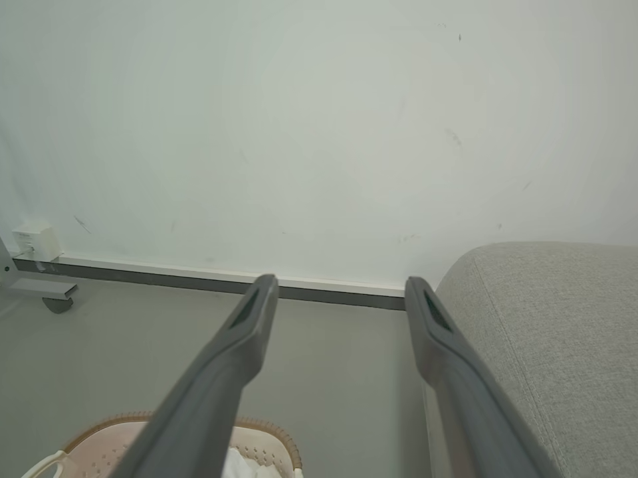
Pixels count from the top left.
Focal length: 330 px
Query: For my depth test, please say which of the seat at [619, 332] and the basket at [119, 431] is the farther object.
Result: basket
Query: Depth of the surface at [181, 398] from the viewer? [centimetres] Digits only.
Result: 6.7
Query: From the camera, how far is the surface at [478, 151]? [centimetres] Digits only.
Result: 61.4
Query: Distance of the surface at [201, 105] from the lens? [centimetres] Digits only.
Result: 68.8
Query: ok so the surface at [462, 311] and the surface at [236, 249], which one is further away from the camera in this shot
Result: surface at [236, 249]
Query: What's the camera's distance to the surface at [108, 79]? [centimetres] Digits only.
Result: 70.1
